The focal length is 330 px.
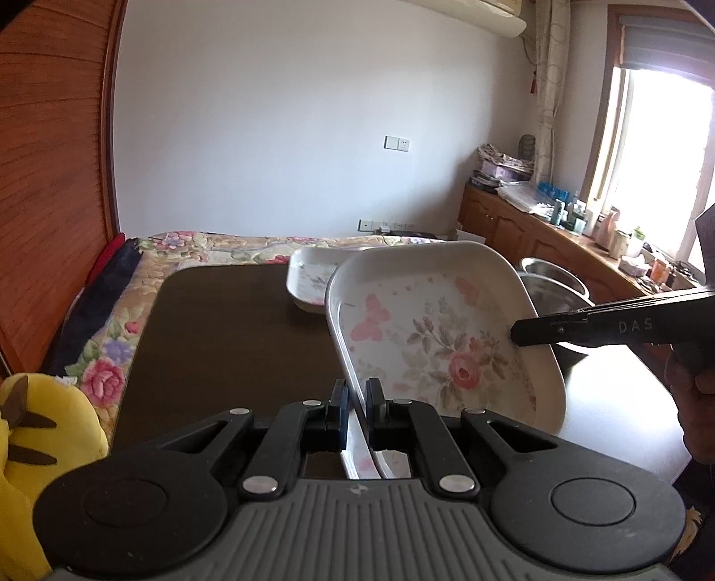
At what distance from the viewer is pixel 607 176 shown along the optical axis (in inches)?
57.91

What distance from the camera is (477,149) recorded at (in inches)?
80.24

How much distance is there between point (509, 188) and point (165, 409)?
2.089m

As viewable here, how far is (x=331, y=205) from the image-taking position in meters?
2.071

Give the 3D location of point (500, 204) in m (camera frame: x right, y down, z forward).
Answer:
(0.865, -0.659, 1.853)

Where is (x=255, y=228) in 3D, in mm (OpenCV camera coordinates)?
(-677, -535, 2026)

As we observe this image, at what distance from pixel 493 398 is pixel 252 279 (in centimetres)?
33.4

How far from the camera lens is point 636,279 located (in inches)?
42.43

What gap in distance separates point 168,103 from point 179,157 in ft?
1.180

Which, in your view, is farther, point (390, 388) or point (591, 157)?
point (591, 157)

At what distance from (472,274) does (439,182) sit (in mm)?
2159

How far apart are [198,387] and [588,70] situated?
2.414 metres

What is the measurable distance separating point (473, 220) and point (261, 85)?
1622 millimetres

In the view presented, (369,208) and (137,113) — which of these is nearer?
(137,113)

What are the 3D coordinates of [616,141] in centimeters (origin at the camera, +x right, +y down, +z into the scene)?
(152.6, -101.4, 134.0)

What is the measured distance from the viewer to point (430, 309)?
0.193m

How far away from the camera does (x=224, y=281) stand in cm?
40.1

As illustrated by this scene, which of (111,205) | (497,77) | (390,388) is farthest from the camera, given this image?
(497,77)

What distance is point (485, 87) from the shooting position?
178.0cm

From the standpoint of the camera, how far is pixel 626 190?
1405 mm

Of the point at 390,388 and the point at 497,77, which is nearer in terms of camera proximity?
the point at 390,388

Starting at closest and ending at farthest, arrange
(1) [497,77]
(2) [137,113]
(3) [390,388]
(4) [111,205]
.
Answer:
(3) [390,388] → (4) [111,205] → (2) [137,113] → (1) [497,77]

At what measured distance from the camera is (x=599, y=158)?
1424mm
